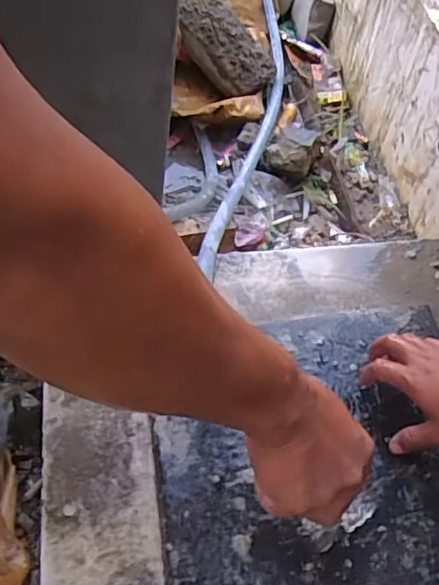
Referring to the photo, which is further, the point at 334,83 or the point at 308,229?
the point at 334,83

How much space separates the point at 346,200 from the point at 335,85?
32.4 centimetres

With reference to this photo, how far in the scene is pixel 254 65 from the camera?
0.974m

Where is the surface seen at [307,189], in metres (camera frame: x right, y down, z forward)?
(0.147, -0.169, 0.898)

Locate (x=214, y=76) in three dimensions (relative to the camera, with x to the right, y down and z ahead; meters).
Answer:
(-0.004, -0.374, 0.969)

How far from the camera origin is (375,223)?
33.64 inches

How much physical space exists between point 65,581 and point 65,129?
0.416 m

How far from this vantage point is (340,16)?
1.091 metres

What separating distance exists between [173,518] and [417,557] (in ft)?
0.750

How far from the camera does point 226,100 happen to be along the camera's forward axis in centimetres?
92.2

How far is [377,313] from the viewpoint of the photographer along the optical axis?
2.181 ft

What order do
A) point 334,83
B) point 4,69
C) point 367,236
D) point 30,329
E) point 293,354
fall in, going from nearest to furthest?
point 4,69 → point 30,329 → point 293,354 → point 367,236 → point 334,83

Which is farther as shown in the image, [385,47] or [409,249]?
[385,47]

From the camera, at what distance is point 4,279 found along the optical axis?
0.736 feet

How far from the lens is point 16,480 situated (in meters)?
0.581

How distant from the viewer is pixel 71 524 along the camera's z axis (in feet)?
1.713

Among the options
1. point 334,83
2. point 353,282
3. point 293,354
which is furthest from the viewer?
point 334,83

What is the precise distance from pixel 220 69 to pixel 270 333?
529 millimetres

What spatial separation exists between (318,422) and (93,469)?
0.250 metres

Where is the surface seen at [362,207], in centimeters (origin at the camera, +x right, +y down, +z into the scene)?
(23.1, -13.7, 87.5)

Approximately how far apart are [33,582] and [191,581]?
13.9 centimetres

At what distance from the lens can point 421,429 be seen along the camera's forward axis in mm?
510
